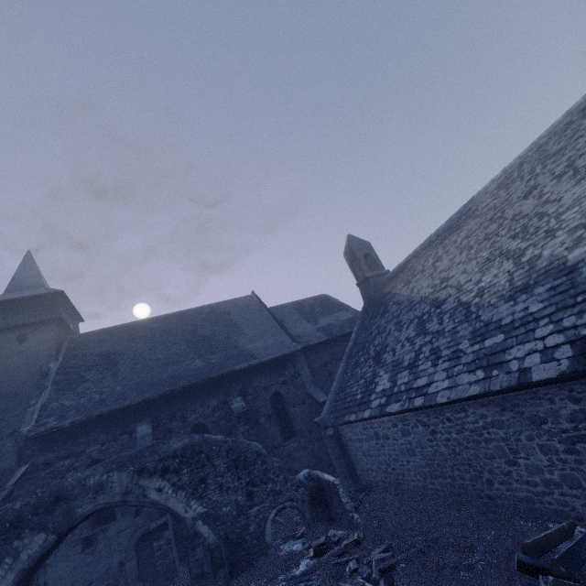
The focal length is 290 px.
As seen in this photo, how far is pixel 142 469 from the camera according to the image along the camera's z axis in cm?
959

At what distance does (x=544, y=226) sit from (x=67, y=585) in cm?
1977

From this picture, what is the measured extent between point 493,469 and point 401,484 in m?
4.29

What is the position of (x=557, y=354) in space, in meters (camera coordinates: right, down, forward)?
(4.98, 1.17, 5.53)

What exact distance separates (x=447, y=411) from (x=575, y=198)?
6.18 metres

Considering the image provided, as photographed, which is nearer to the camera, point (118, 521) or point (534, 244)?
point (534, 244)

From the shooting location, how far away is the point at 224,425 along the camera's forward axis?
48.9ft

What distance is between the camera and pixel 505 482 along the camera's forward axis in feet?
22.5

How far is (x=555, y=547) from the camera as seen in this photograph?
509 centimetres

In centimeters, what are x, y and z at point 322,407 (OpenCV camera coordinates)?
(158, 610, 1555)

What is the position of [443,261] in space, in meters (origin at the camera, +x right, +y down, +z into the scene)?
(6.08, -1.28, 11.84)

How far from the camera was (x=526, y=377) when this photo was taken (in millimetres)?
5840

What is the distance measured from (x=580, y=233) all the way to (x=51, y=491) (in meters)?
15.7

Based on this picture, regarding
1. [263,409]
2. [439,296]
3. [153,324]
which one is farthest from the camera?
[153,324]

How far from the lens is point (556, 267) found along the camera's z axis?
6.57m

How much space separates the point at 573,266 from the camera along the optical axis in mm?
6168

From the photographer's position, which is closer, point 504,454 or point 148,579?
point 504,454

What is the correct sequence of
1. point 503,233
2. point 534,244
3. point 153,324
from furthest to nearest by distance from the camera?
point 153,324
point 503,233
point 534,244

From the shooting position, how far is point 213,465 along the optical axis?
33.1 feet

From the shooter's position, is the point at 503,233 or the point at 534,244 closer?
the point at 534,244

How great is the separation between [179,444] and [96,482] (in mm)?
2519

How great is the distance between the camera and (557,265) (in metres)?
6.57

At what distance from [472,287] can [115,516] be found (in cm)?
1658
